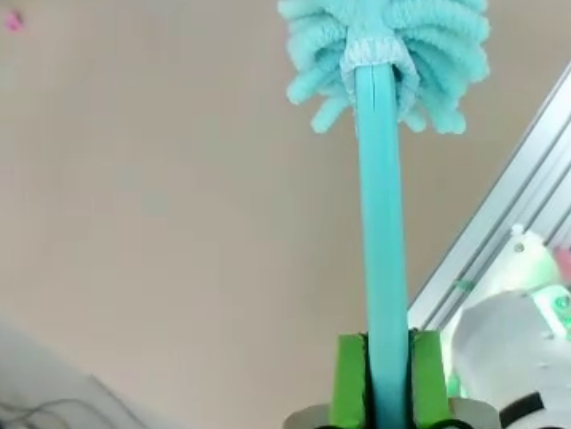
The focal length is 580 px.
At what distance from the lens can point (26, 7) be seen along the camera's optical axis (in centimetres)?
45.1

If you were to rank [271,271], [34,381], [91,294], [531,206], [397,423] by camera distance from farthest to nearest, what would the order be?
[34,381] > [531,206] > [91,294] > [271,271] > [397,423]

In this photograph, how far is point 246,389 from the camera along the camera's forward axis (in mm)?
543

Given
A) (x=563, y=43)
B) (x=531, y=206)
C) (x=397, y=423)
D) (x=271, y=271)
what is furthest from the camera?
(x=531, y=206)

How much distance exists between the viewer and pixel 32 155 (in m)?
0.495

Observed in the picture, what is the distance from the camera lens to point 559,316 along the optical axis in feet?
1.853

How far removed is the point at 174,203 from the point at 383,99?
1.219 feet

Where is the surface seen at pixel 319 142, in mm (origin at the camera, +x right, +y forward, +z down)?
(26, 451, -56)

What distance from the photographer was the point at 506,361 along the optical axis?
0.515 metres

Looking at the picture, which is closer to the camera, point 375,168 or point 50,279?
point 375,168

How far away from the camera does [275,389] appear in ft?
1.760

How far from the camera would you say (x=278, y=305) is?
505mm

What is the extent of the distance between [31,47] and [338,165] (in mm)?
287

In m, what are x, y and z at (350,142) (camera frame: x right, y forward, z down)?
(0.050, 0.447, -0.056)

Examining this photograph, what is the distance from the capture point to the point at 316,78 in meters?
0.149

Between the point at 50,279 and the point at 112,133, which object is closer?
the point at 112,133

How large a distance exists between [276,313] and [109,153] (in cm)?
20.1

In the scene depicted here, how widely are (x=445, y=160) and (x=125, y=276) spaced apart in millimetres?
302

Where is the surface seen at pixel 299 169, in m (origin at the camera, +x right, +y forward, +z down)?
(0.011, 0.461, -0.035)

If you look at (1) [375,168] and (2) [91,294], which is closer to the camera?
(1) [375,168]

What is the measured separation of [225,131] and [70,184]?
0.509ft

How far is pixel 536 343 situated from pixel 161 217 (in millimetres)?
371

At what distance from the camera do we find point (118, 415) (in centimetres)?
173.7
